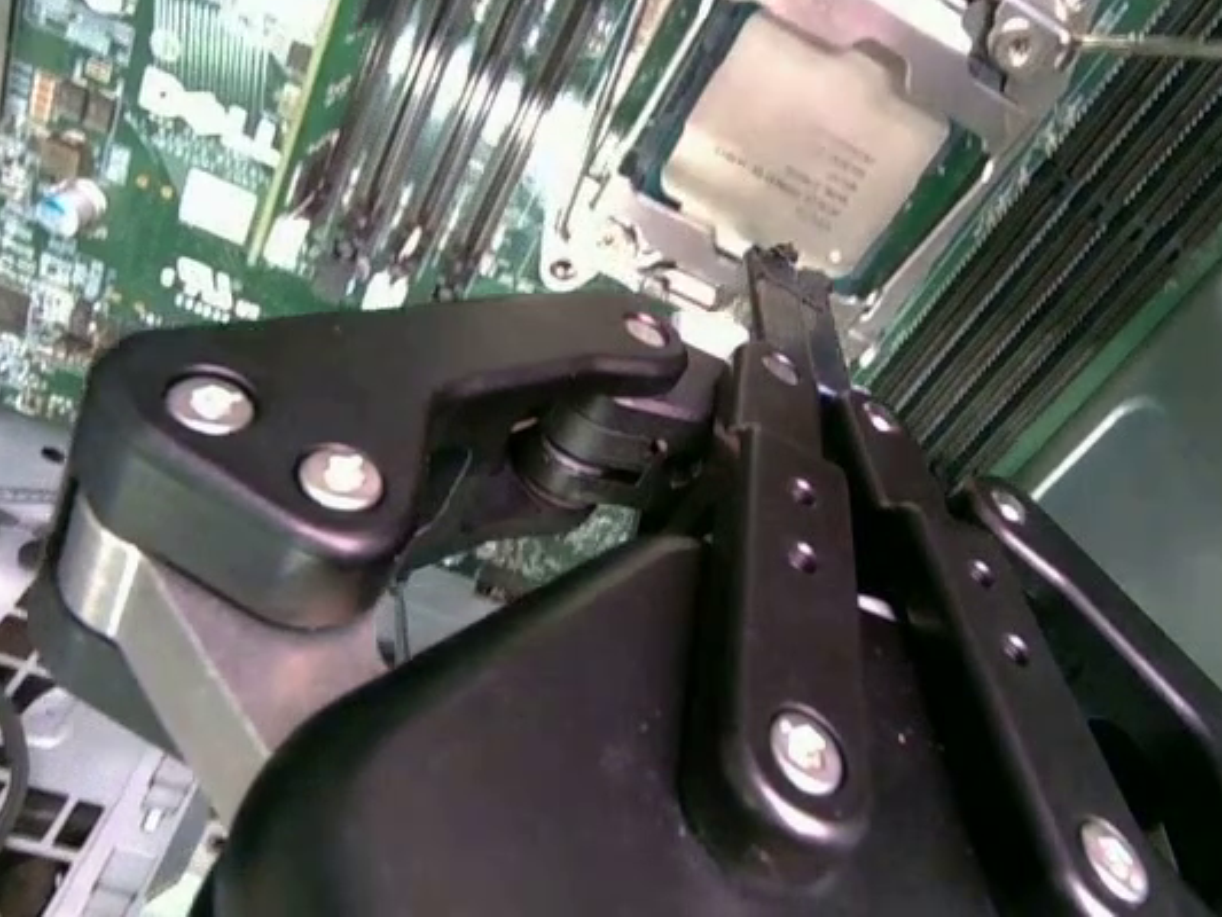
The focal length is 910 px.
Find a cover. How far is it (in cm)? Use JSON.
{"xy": [879, 10], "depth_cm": 14.6}
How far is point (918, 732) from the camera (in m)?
0.082
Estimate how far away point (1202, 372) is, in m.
0.184
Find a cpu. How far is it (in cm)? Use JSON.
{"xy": [808, 161], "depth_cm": 16.8}
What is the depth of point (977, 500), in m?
0.122
